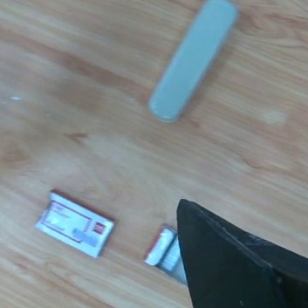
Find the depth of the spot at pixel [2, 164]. Looks like 36.0 cm.
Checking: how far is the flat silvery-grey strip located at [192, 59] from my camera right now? 31.5 cm from the camera.
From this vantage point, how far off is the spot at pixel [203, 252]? 12.0 cm.
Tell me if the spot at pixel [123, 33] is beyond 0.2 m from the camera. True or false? true
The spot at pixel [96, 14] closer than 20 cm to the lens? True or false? false
